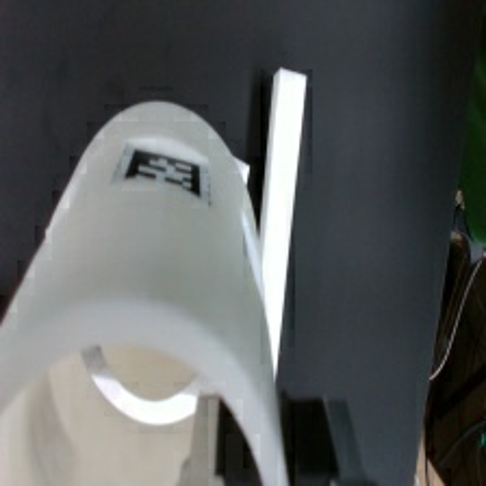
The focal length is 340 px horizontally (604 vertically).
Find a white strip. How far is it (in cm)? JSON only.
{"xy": [289, 87], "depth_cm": 25.5}
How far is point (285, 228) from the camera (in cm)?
26.5
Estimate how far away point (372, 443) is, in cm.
32.4
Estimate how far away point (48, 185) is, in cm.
27.7
